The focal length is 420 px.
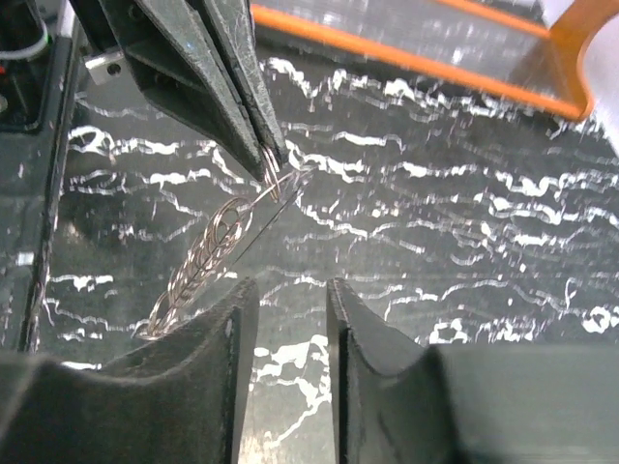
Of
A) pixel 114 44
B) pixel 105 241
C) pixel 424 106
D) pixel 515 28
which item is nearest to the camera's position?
pixel 114 44

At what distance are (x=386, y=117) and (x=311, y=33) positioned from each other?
0.131 metres

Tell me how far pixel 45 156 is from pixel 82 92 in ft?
0.253

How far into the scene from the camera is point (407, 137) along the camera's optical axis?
0.487 meters

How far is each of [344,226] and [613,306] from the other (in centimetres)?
32.2

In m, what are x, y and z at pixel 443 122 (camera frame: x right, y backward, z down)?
(0.166, -0.520, -0.136)

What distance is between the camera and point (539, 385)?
1.24 inches

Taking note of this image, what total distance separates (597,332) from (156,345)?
0.491 m

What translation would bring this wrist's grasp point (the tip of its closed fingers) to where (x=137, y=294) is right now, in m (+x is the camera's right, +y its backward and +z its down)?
(-0.124, -0.170, 0.028)

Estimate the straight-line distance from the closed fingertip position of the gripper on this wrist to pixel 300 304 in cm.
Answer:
20.9

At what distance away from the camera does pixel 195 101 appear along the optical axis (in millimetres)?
179

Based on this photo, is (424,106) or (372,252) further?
(424,106)

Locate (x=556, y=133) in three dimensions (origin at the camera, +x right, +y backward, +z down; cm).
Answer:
(34.5, -58.0, -13.7)

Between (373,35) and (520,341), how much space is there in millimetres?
414

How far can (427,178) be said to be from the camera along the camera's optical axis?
46.7 cm

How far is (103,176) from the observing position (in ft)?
1.168

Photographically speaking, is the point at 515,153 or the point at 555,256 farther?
the point at 515,153

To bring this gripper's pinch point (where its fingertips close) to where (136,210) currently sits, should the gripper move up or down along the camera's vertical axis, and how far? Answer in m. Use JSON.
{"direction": "up", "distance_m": 0.037}

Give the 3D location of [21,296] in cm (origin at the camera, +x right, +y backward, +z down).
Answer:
(-20.5, -29.7, 4.6)

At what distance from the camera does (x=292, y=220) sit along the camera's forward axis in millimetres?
390

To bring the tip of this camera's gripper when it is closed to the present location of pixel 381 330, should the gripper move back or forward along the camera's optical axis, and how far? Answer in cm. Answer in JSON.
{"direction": "back", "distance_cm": 5.6}

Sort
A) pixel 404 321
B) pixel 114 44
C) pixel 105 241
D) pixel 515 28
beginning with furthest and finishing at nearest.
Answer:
pixel 515 28
pixel 404 321
pixel 105 241
pixel 114 44

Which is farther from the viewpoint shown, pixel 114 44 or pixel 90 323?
pixel 90 323

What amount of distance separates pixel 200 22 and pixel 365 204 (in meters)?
0.297

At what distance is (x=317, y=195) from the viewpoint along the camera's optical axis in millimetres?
411

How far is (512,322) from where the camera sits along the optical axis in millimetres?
408

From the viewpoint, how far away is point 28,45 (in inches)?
14.55
